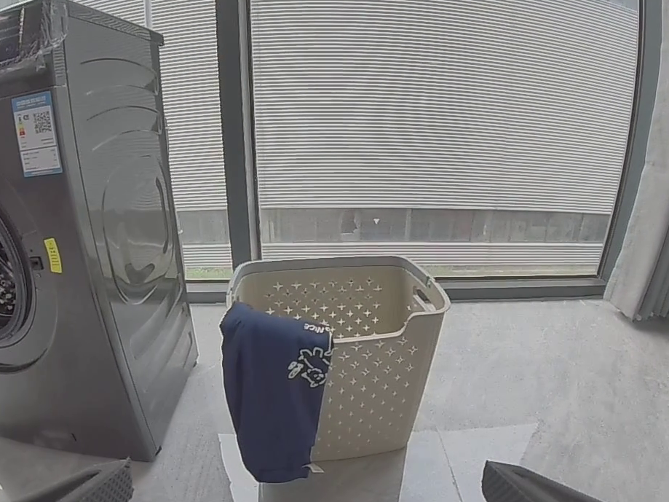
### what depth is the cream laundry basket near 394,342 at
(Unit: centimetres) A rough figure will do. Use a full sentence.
The distance between the lens and the cream laundry basket near 394,342 is 60 centimetres.

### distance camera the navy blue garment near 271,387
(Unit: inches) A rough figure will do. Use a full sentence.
The distance from the camera to the navy blue garment near 271,387 is 22 inches.

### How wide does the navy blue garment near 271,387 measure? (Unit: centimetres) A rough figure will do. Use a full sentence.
In reality, the navy blue garment near 271,387 is 16 centimetres wide.

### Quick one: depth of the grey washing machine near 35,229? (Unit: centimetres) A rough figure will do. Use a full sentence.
The z-distance from the camera to the grey washing machine near 35,229 is 48 centimetres.

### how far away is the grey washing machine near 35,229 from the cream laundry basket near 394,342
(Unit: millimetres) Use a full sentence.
Measured in 3D, the distance from the cream laundry basket near 394,342 to the grey washing machine near 35,229 is 580 millimetres.

